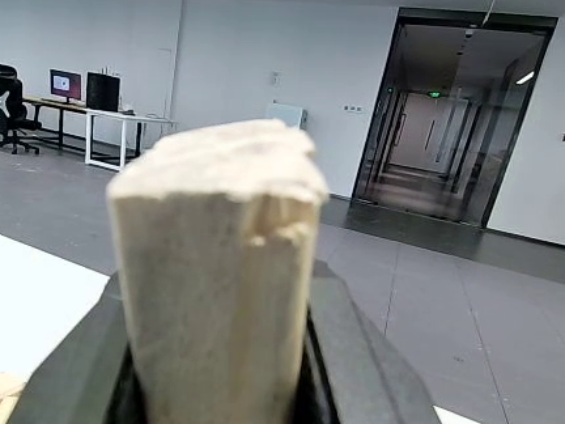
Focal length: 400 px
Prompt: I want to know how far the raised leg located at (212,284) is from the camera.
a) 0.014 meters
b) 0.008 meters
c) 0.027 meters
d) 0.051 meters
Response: d) 0.051 meters

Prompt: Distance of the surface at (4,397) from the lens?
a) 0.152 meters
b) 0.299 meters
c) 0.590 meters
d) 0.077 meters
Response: b) 0.299 meters

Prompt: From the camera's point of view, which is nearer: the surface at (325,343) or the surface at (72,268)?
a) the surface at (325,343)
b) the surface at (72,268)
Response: a) the surface at (325,343)

